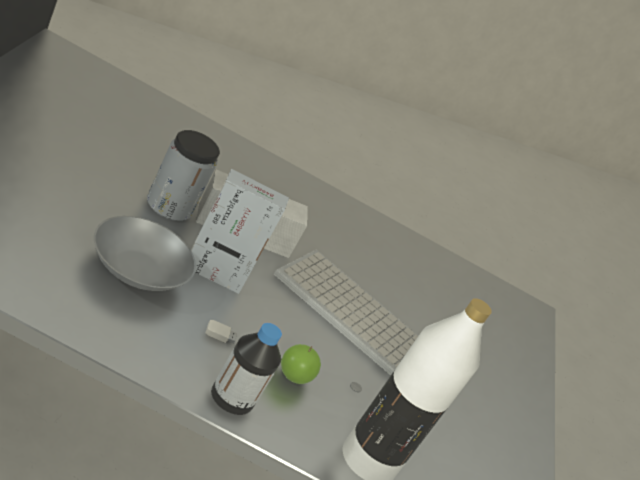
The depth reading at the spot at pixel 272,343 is 1.32 meters.
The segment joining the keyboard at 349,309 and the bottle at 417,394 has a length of 0.38 meters.
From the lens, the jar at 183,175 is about 1.60 meters away.
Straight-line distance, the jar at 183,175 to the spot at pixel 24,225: 0.27 meters.
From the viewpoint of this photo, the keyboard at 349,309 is 1.66 meters away.
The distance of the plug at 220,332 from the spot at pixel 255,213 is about 0.19 meters.
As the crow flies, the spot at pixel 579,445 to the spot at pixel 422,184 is 1.22 meters.
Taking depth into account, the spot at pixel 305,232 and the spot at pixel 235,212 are 0.33 meters apart.
